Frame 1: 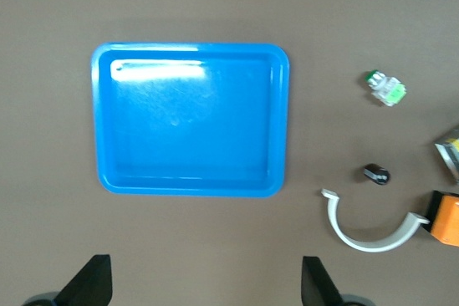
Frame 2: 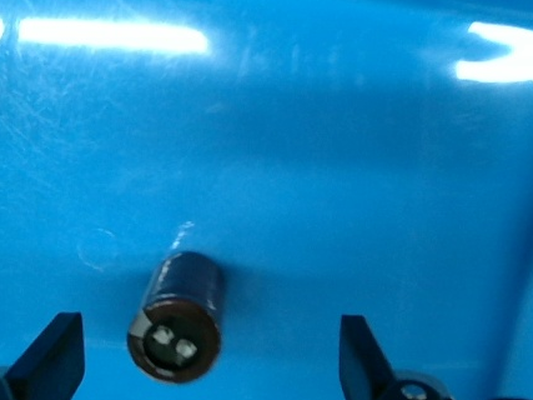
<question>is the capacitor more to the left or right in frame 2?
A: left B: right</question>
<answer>A</answer>
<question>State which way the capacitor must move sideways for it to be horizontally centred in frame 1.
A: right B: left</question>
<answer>B</answer>
